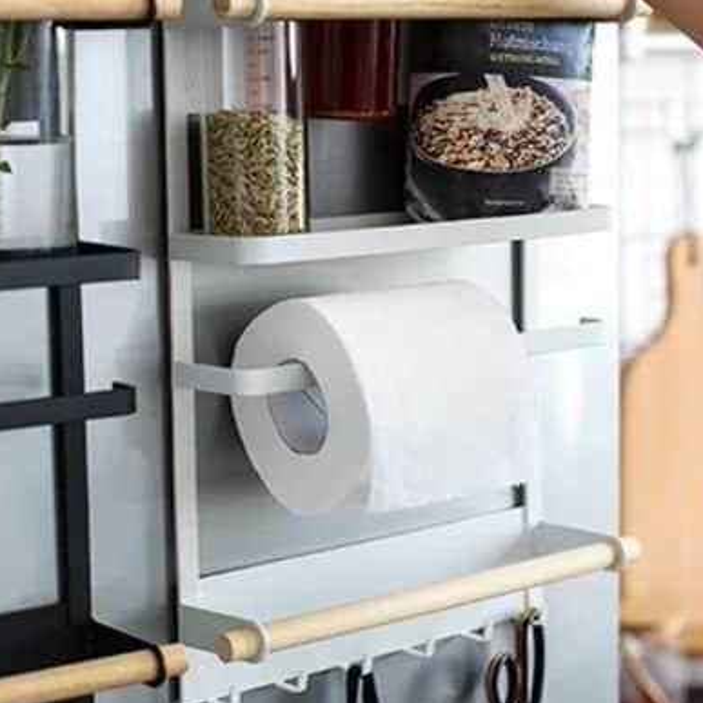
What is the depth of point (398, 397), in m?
1.100
